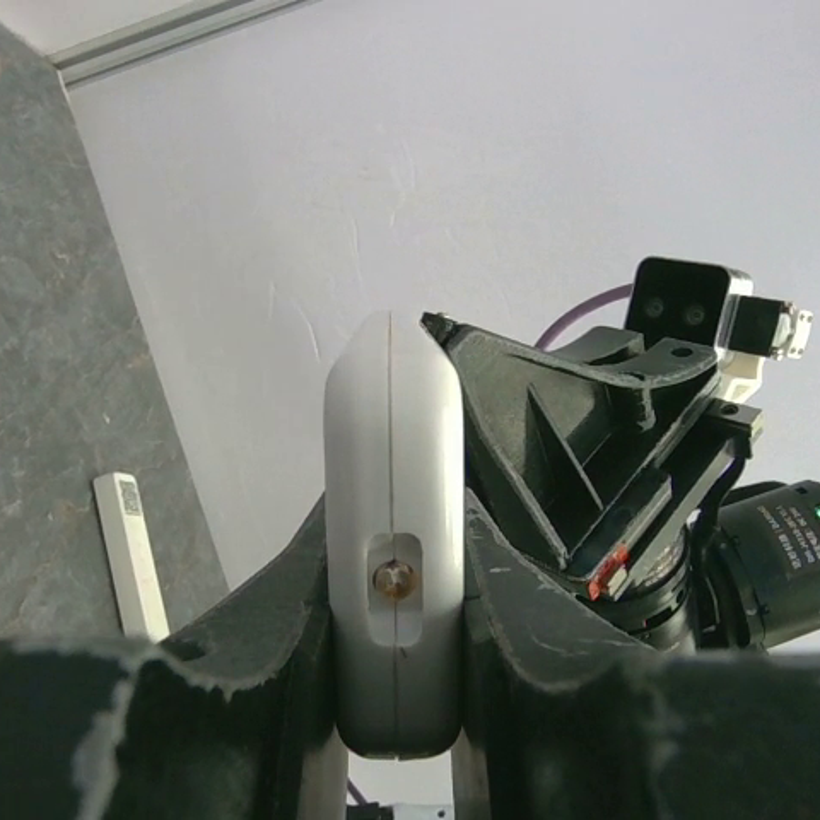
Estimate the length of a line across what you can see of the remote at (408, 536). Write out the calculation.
True span ≈ 1.7 cm
Endpoints: (327, 536), (463, 536)
Span in the image = 463 − 327 = 136 px
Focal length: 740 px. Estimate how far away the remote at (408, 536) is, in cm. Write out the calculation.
Distance from the camera = focal length × true span ÷ span in the image = 740 × 1.7 ÷ 136 = 9.2 cm
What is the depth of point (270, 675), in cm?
6.6
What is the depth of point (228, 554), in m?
0.818
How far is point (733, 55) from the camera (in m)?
0.772
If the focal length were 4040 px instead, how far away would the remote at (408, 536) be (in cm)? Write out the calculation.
Distance from the camera = focal length × true span ÷ span in the image = 4040 × 1.7 ÷ 136 = 50.5 cm
